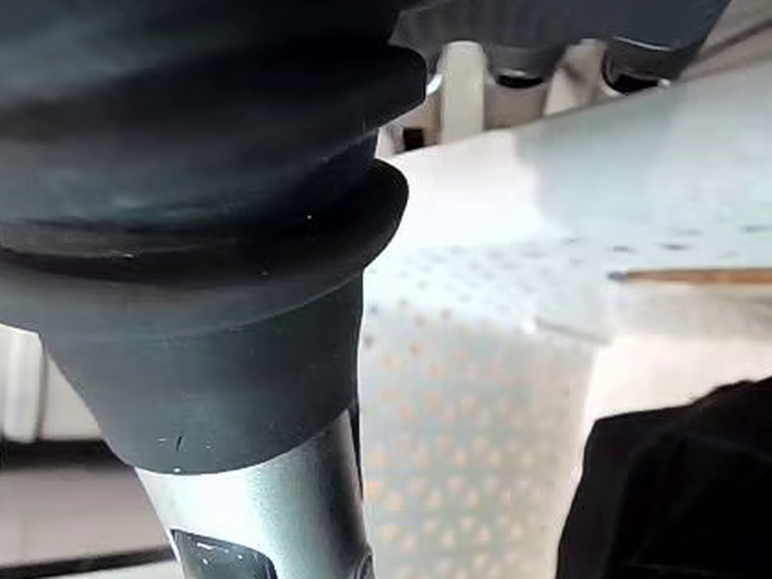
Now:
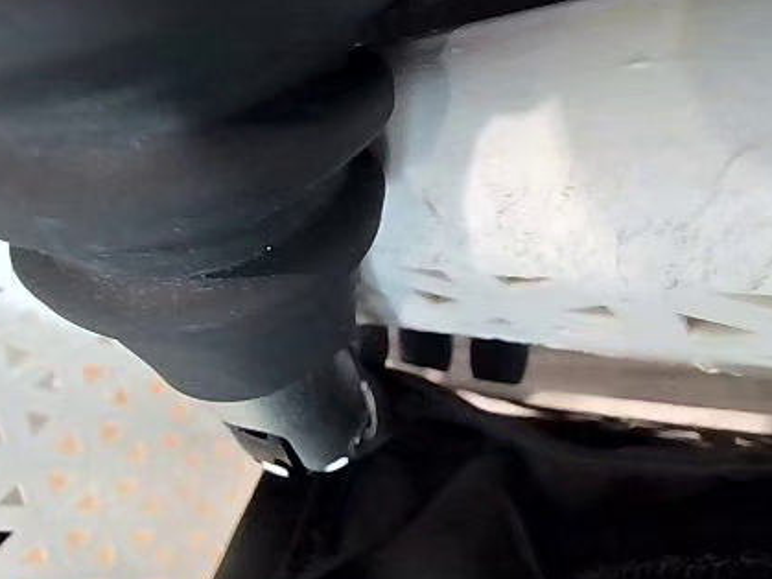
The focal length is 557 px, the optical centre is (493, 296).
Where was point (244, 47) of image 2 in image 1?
on the gripper
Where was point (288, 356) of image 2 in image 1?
on the gripper
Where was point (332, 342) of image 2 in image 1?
on the gripper
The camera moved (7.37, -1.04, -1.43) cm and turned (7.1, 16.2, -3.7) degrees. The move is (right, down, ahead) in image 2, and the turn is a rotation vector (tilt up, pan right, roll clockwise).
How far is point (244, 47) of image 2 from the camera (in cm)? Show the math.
In image 1: it moves with the camera, so can't triangulate
Depth ≈ 4.2 cm
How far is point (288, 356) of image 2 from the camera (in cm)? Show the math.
In image 1: it moves with the camera, so can't triangulate
Depth ≈ 7.5 cm
